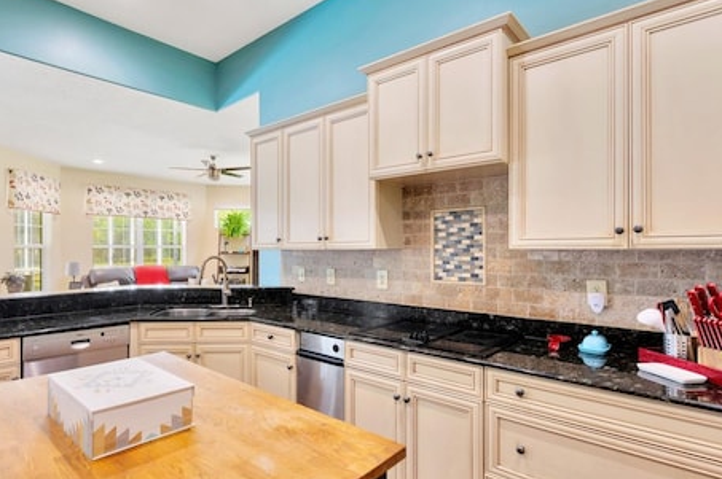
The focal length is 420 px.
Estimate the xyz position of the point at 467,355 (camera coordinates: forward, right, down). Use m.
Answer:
(1.91, 0.46, 0.51)

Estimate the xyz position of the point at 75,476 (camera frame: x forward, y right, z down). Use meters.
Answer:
(0.82, -0.61, 0.51)

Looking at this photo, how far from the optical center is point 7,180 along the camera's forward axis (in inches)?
213

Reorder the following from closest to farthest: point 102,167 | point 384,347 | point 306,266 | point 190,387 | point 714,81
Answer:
point 190,387, point 714,81, point 384,347, point 306,266, point 102,167

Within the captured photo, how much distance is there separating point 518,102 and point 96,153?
20.4 ft

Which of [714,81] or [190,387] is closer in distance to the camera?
[190,387]

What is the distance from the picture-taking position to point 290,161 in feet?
9.70

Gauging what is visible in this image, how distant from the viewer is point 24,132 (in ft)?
15.6

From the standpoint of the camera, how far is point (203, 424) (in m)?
1.12

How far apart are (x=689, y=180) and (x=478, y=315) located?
1.11m

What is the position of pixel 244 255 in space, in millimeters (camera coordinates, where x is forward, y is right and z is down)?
(9532, -2751, 379)

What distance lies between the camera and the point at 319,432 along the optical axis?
1122 millimetres

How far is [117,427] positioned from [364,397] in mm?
1459

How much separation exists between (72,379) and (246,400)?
511 mm

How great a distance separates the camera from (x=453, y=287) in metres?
2.54

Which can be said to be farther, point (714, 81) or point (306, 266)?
point (306, 266)

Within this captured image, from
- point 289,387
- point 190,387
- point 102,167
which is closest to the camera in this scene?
point 190,387

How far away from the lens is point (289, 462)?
95 centimetres

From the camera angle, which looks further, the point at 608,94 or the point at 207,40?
the point at 207,40

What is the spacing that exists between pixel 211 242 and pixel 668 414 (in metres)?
9.01

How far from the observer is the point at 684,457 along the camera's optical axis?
56.7 inches

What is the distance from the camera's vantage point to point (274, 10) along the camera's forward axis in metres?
3.19

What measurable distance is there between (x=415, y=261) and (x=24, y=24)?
10.1 feet
